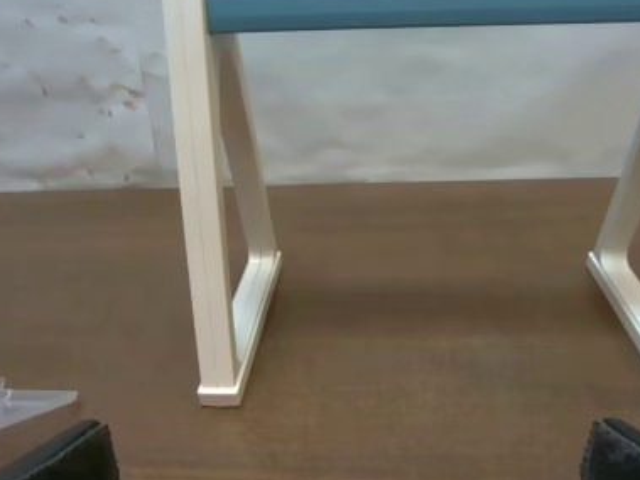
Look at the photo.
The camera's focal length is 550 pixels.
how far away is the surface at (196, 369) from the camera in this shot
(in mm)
368 millimetres
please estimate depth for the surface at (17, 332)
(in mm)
417 millimetres
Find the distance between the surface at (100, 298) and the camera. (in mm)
449 millimetres
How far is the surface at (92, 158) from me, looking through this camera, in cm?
62.9 centimetres
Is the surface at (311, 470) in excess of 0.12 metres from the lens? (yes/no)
yes
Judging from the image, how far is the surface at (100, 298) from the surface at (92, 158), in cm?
23.9 centimetres
